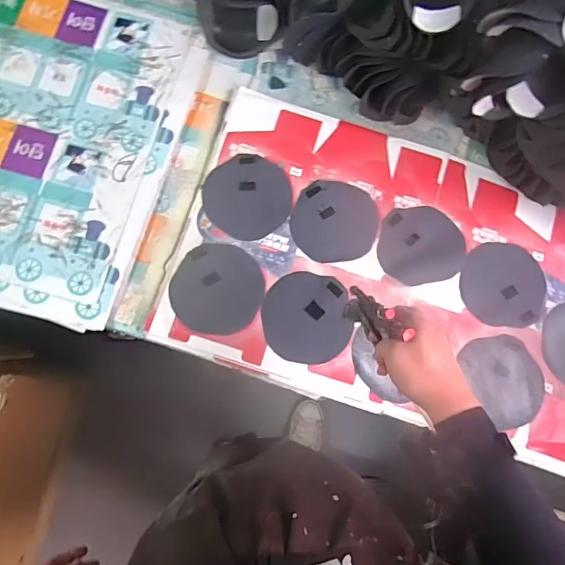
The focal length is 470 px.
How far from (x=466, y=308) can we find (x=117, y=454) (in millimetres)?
1365

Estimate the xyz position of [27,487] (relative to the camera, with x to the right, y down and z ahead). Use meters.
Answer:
(-0.581, 0.466, 1.064)

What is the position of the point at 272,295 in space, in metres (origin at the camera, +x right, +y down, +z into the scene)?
(-0.016, 0.022, 0.771)

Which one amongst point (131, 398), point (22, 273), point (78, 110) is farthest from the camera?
point (131, 398)

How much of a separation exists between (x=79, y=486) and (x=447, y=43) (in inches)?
65.13

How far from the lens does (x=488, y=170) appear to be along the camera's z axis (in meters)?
0.852

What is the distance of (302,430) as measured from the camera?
4.754 feet

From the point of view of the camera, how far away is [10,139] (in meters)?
0.810

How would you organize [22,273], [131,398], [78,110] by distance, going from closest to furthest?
[22,273]
[78,110]
[131,398]

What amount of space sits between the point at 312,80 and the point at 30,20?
0.530m

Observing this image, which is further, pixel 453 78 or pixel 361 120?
pixel 361 120

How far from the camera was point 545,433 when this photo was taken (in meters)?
0.870

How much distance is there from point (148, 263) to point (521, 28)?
653 millimetres

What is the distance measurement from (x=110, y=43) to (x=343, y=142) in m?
0.468

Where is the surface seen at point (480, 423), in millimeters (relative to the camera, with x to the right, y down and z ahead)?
(185, 133, 437)

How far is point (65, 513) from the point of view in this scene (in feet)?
5.045

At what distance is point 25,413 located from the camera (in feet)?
3.105

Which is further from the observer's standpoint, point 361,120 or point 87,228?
point 361,120

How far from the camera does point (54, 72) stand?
838 millimetres

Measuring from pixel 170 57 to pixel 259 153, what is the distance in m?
0.254

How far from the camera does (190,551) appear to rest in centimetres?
43.6

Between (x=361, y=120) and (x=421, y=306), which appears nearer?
(x=421, y=306)

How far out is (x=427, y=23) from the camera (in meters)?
0.685
